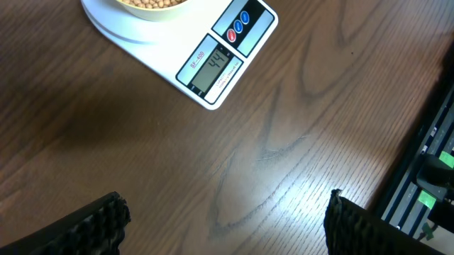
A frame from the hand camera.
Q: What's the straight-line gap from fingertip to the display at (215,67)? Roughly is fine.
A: 21 cm.
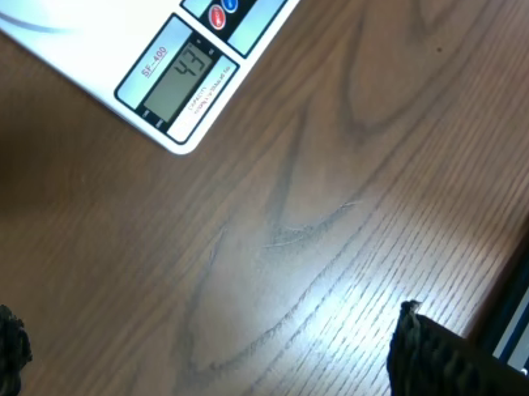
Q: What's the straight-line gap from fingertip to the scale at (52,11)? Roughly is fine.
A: 23 cm.
